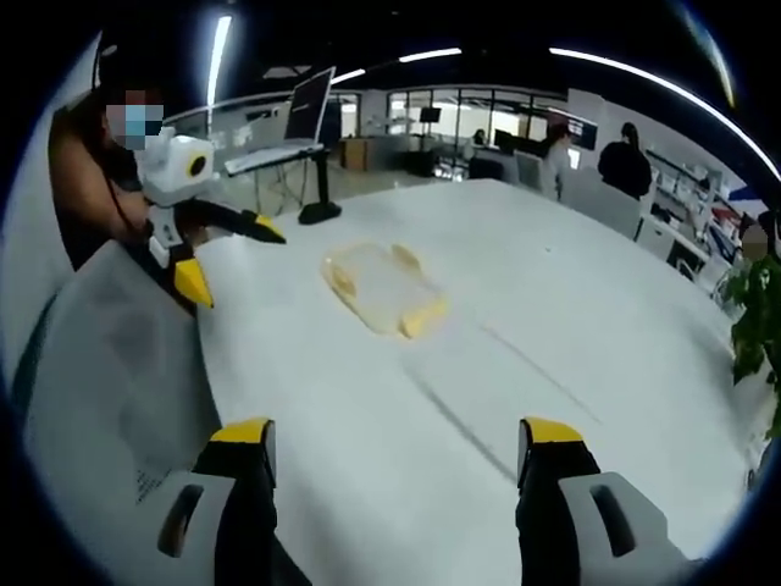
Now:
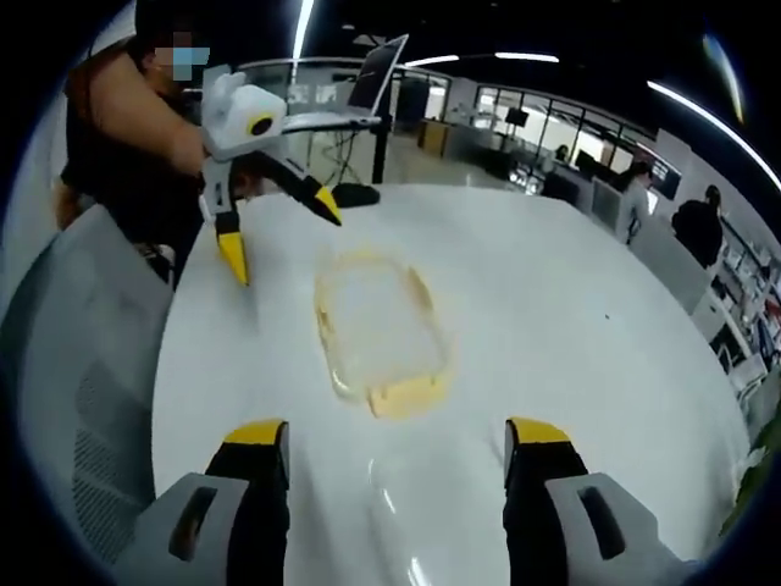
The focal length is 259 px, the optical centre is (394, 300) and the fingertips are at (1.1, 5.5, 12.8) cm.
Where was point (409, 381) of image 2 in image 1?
[424, 310]
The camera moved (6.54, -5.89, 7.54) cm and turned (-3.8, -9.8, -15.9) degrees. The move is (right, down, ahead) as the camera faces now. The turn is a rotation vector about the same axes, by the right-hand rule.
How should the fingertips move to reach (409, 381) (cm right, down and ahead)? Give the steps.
Match in image 1: (424, 310)
Lens distortion: small
With the camera's turn undone = (424, 310) rotated by (3.8, 9.8, 15.9) degrees = (468, 307)
Disparity in y = 307 - 381 = -74 px
Pixels from centre = 307 - 300 = 7 px
Depth = (focal length * move down - pixels from centre * move ahead) / disparity = (259 * (-5.89) - 7 * 7.54) / (-74) = (-1525.51 - 52.78) / (-74) = -1578.29 / (-74) = 21.3 cm
Right of the camera ≈ 1.2 cm
Down from the camera ≈ 7.0 cm
Offset = (right, down, depth) - fingertips = (1.2, 7.0, 21.3) - (1.1, 5.5, 12.8) = (0.1, 1.5, 8.5) cm
Is that point where the fingertips would close? no
